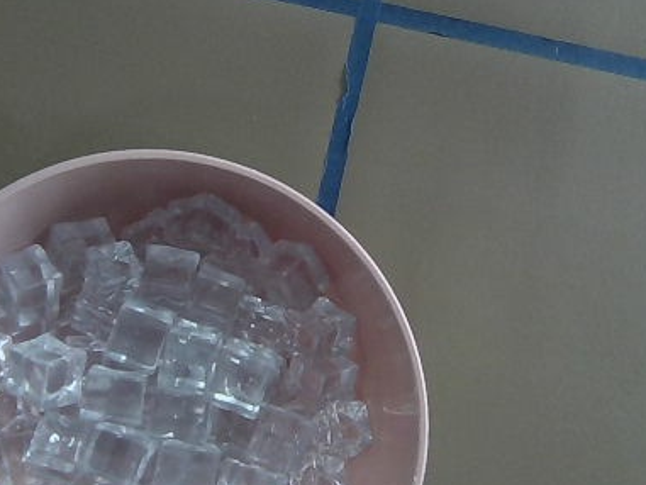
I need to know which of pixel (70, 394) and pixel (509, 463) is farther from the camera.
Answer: pixel (509, 463)
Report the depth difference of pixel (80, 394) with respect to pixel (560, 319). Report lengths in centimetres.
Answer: -6.6
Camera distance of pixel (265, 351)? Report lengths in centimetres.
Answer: 32.6
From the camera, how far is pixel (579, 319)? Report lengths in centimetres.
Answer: 38.8
